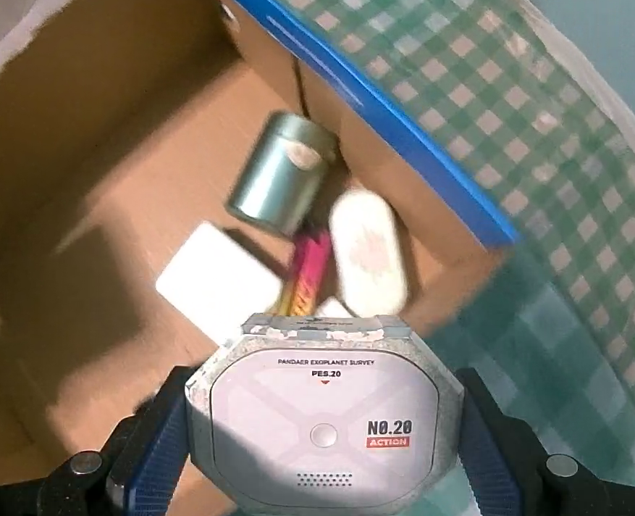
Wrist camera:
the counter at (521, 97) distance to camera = 23.9in
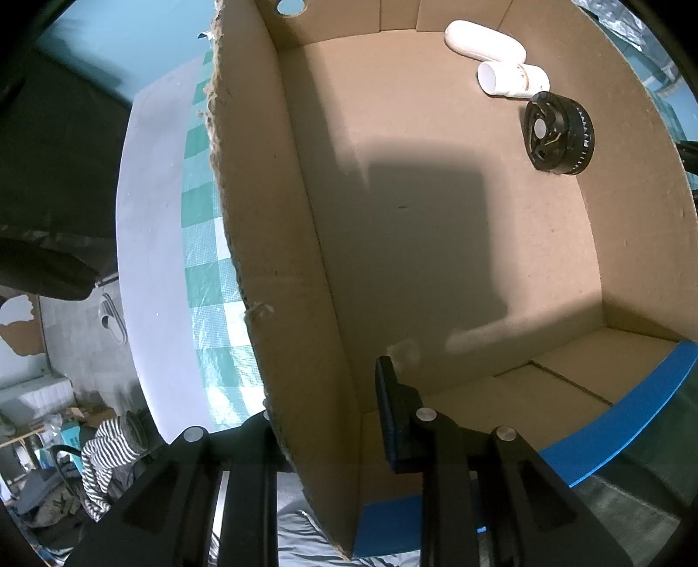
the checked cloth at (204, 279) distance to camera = 6.5in
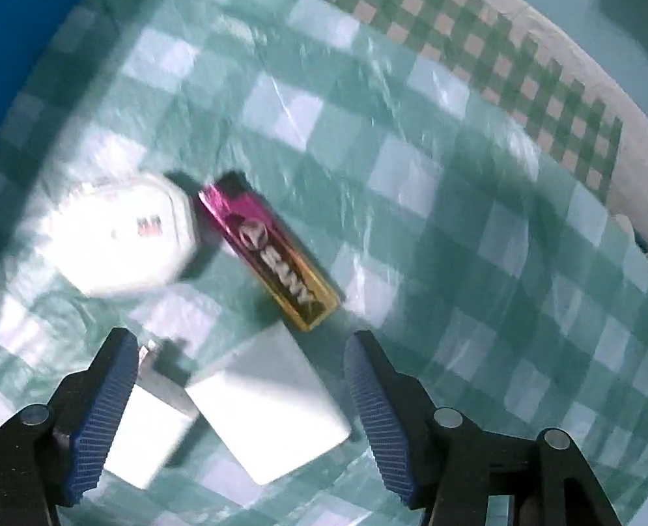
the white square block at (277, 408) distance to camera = 6.2in
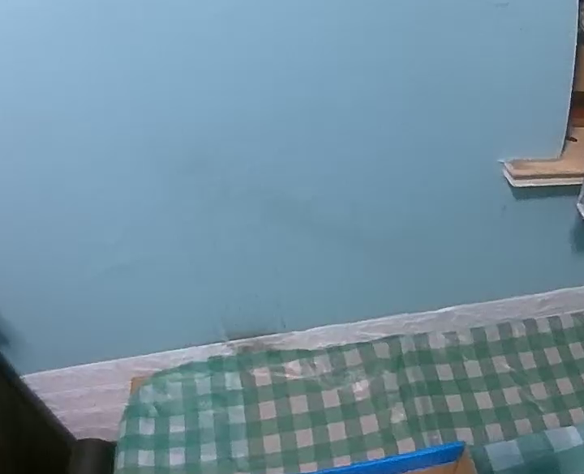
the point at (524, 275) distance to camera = 34.8in
